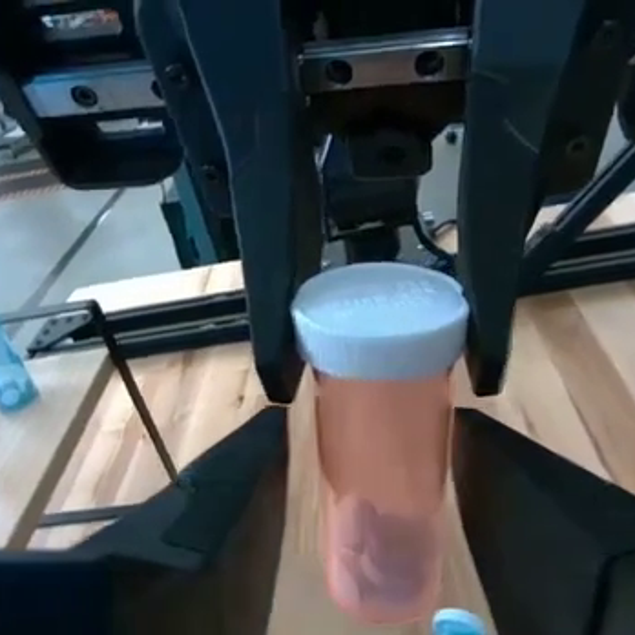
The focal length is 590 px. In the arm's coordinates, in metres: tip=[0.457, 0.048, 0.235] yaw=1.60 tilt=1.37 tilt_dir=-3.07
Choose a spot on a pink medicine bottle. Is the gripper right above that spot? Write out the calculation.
Pink medicine bottle: at (378, 458)
Going straight down, the gripper lands at: (381, 436)
Error right in the picture ≈ -0.001 m
Error up in the picture ≈ -0.005 m
Picture right, in the arm's axes = (cos(yaw), sin(yaw)) = (cos(1.60), sin(1.60)) = (-0.029, 1.000)
Picture up, in the arm's axes = (-sin(yaw), cos(yaw)) = (-1.000, -0.029)
Move = error right × picture right + error up × picture up = -0.001 × (-0.029, 1.000) + (-0.005) × (-1.000, -0.029) = (0.005, -0.001) m
Goal = tip + move = (0.457, 0.048) + (0.005, -0.001) = (0.462, 0.047) m
Distance to move = √(0.005² + (-0.001)²) = 0.005 m
Lined up (within 0.02 m)? 0.005 < 0.02, so yes
